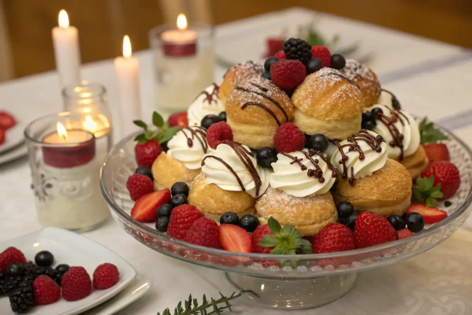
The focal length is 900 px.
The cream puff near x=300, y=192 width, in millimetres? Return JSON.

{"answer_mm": 57}

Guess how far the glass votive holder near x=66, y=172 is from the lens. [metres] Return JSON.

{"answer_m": 0.766}

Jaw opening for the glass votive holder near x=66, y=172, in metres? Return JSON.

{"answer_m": 0.061}

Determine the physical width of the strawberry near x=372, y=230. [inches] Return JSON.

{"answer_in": 1.2}

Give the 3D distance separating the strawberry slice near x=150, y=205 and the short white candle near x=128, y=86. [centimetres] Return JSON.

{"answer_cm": 24.1}

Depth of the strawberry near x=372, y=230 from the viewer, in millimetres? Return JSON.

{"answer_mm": 636}

